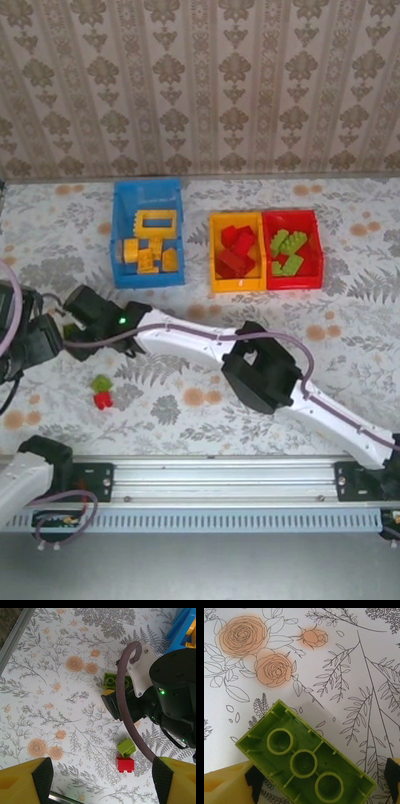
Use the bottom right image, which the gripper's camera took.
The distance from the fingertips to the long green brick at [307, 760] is 12 mm.
